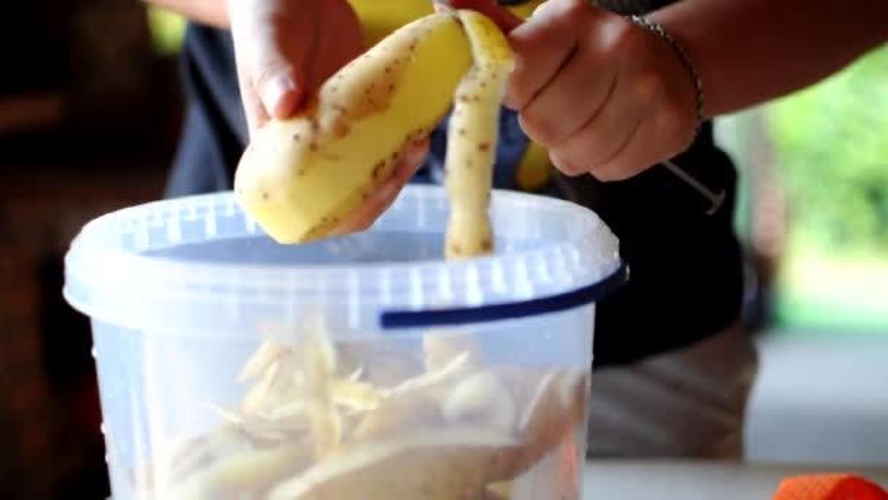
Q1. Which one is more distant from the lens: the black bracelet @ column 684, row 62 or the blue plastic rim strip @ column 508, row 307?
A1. The black bracelet

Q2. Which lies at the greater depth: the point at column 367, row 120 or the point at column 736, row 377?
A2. The point at column 736, row 377

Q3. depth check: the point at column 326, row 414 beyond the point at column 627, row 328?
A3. No

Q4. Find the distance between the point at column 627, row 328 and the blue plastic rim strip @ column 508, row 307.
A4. About 459 millimetres

